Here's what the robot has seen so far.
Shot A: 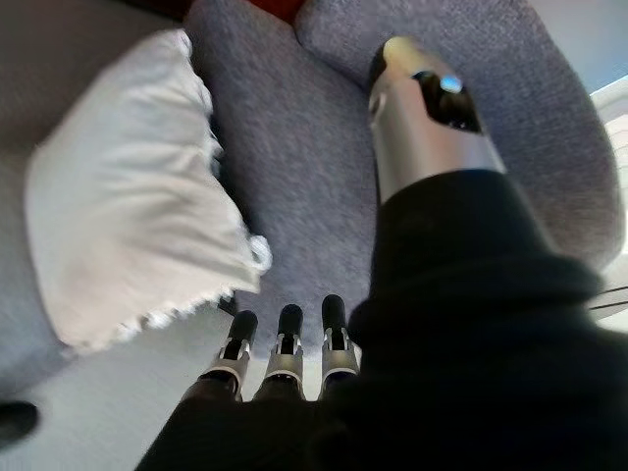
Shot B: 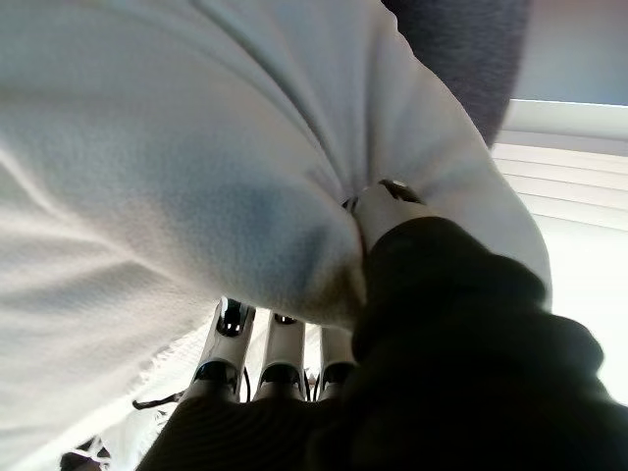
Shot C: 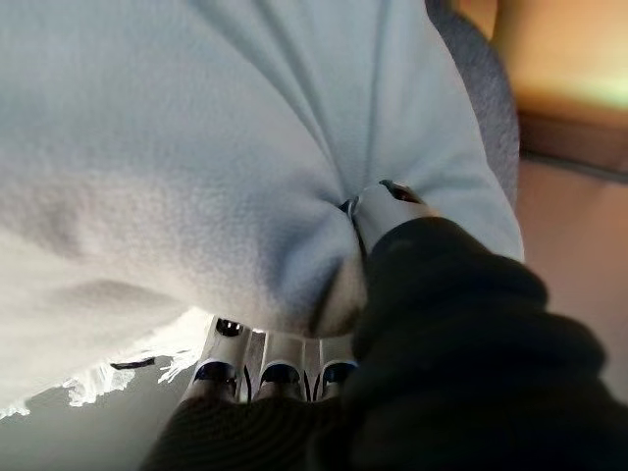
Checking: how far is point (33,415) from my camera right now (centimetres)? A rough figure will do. Seen from the camera, point (33,415) lies at a depth of 82 cm.
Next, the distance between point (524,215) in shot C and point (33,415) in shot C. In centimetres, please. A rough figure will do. The distance of point (524,215) in shot C from point (33,415) in shot C is about 151 cm.
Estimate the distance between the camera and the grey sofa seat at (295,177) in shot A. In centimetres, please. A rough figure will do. The depth of the grey sofa seat at (295,177) in shot A is 45 cm.
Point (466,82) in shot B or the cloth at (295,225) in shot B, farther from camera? Depth comparison of point (466,82) in shot B and the cloth at (295,225) in shot B: the farther is point (466,82) in shot B.
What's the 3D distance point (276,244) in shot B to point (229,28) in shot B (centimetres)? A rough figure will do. Going straight from point (276,244) in shot B to point (229,28) in shot B covers 7 cm.
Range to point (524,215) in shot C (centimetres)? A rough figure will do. Looking through the camera, point (524,215) in shot C is about 91 cm away.
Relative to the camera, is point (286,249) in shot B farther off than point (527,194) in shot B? no
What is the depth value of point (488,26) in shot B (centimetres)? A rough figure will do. From the lens, point (488,26) in shot B is about 69 cm away.
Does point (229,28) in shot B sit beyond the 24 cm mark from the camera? no
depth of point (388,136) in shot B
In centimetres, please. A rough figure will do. Point (388,136) in shot B has a depth from the camera of 12 cm.
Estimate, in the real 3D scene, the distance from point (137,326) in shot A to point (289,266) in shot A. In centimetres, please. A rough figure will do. The Euclidean distance from point (137,326) in shot A to point (289,266) in shot A measures 36 cm.
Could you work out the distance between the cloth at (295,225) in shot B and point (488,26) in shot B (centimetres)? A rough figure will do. From the cloth at (295,225) in shot B to point (488,26) in shot B it is 88 cm.
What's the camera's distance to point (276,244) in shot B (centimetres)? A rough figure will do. The depth of point (276,244) in shot B is 8 cm.
